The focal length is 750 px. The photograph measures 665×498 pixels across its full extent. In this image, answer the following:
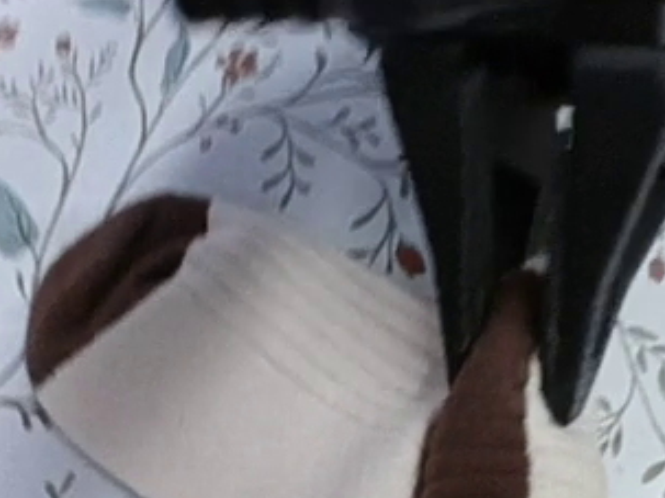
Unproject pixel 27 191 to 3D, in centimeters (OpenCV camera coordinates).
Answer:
(-9.4, -1.6, 21.8)

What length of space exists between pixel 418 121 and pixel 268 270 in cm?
6.3

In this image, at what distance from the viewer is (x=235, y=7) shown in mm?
71

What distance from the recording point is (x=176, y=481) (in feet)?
0.56

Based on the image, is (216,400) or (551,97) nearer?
(551,97)

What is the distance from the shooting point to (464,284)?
5.89 inches

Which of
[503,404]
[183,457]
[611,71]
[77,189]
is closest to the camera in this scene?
[611,71]

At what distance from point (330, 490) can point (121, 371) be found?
5.7cm

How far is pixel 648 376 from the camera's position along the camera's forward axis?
0.18m

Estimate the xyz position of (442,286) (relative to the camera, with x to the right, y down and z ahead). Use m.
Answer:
(0.023, 0.008, 0.153)

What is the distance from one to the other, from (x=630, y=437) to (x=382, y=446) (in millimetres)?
62

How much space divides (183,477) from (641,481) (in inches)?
4.35

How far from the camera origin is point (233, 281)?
0.612 ft

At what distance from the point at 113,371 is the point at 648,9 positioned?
14.3 centimetres

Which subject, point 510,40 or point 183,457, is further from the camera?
point 183,457

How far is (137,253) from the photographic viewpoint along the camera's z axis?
18.8 centimetres

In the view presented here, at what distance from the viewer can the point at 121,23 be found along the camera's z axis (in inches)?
9.98

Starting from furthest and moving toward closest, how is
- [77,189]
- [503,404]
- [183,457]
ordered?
1. [77,189]
2. [183,457]
3. [503,404]

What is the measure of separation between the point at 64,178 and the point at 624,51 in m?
0.17

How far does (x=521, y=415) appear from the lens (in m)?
0.14

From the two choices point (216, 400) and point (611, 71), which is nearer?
point (611, 71)

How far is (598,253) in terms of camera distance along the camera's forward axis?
0.430 ft

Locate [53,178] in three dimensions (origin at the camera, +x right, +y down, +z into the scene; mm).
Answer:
(-86, -20, 220)
